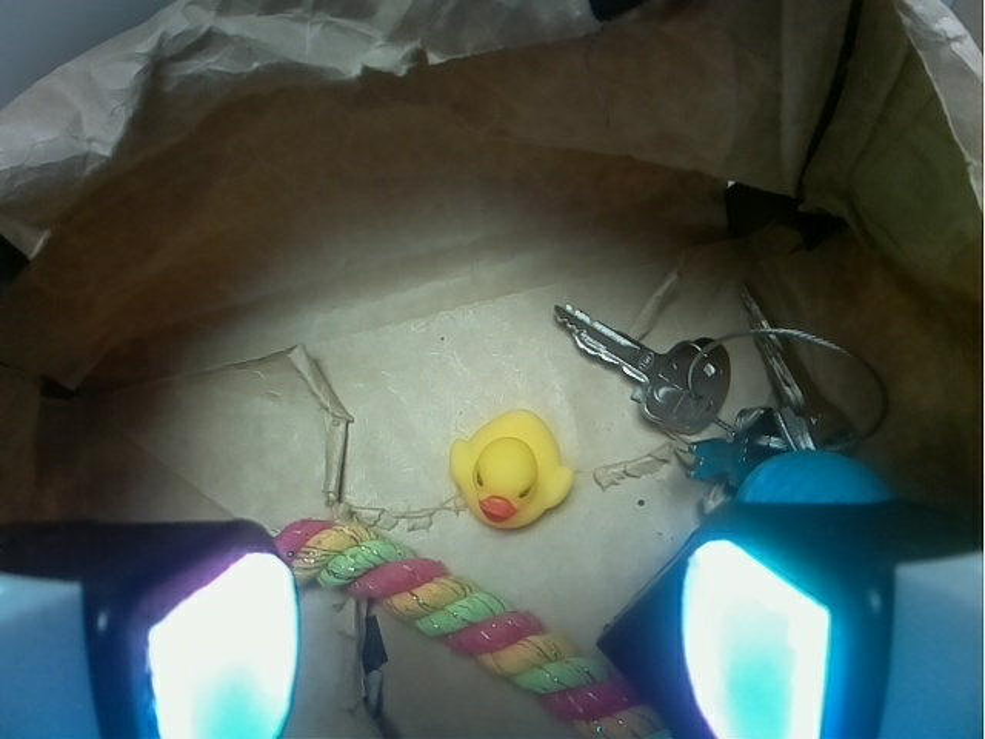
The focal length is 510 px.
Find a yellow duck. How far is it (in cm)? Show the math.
Position in the image: (511, 476)
Endpoints: (484, 426), (537, 518)
Size in pixels = √((537 - 484)² + (518 - 426)²) = 106 px
Physical size ≈ 3.0 cm
Depth = focal length · physical size / size in pixels = 510 · 3.0 / 106 = 14.4 cm
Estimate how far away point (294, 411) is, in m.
0.17
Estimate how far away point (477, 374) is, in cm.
16.6
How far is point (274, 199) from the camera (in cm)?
15.0
